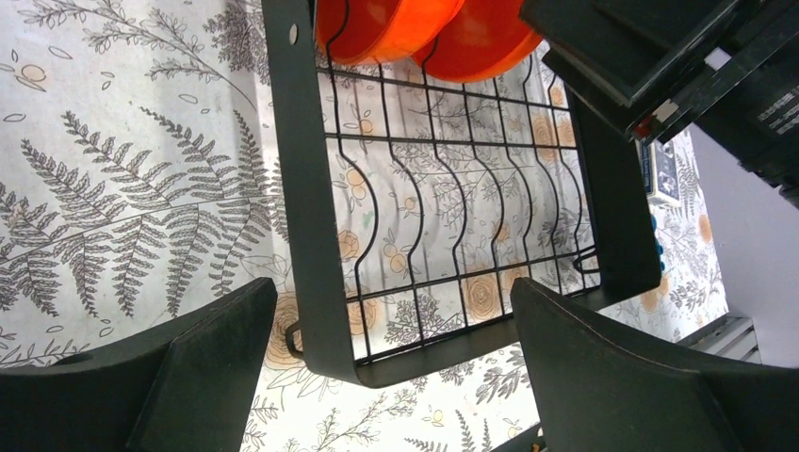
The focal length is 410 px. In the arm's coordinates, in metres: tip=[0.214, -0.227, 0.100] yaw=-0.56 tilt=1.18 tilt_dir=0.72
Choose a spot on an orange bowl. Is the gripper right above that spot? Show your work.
Orange bowl: pixel (389, 27)
Spot straight below the gripper: (300, 292)
Offset right in the picture ≈ 0.003 m
Offset up in the picture ≈ 0.116 m
Picture right, in the arm's axes = (cos(yaw), sin(yaw)) = (cos(-0.56), sin(-0.56)) = (0.847, -0.531)
Picture up, in the arm's axes = (-sin(yaw), cos(yaw)) = (0.531, 0.847)
Move = offset right · picture right + offset up · picture up = 0.003 · (0.847, -0.531) + 0.116 · (0.531, 0.847) = (0.064, 0.097) m
New position = tip + move = (0.214, -0.227) + (0.064, 0.097) = (0.278, -0.130) m
Length of the move = √(0.064² + 0.097²) = 0.116 m
Lined up (within 0.02 m)? 0.116 ≥ 0.02, so no
